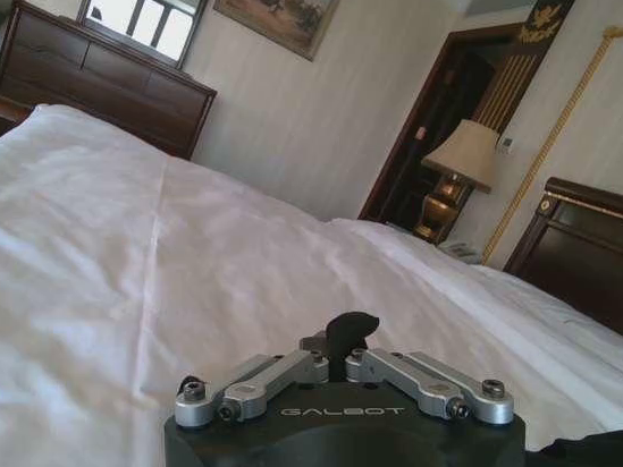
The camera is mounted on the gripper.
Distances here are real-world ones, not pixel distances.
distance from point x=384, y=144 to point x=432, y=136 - 398 millimeters.
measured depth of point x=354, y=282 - 903 millimeters.
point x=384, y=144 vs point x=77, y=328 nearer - Point x=77, y=328.
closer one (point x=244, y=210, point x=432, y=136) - Point x=244, y=210.
